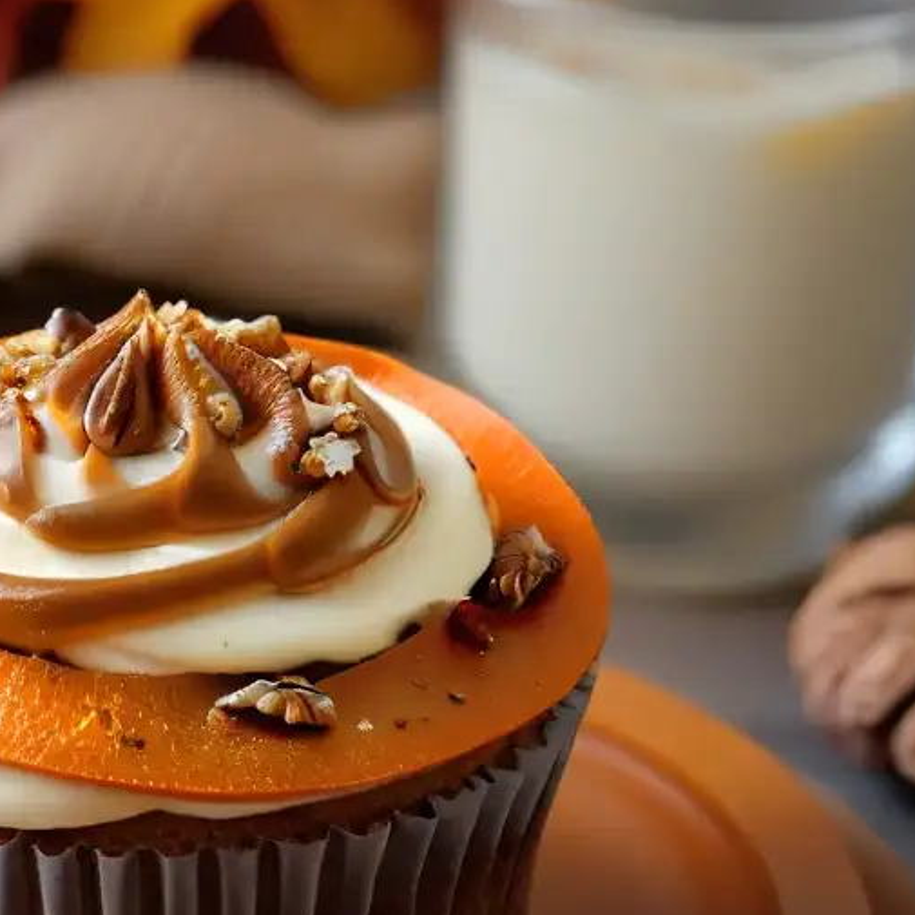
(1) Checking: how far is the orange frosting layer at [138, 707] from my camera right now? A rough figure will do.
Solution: 28 cm
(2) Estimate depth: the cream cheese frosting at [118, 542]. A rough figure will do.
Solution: 29 cm
